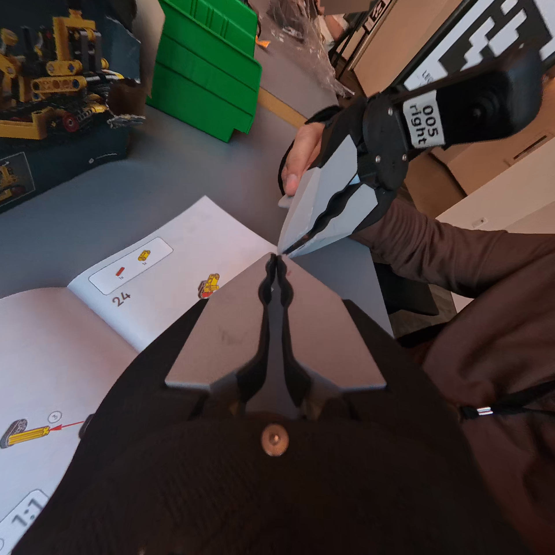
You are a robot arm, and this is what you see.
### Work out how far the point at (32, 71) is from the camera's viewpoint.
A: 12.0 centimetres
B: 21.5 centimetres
A

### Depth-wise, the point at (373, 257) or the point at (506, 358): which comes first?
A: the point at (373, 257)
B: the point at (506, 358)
B

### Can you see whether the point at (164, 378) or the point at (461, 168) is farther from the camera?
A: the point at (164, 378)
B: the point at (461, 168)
B

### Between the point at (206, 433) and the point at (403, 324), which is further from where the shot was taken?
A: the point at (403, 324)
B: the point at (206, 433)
A

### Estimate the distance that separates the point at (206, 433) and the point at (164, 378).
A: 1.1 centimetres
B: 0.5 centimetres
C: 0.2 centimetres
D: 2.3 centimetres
D

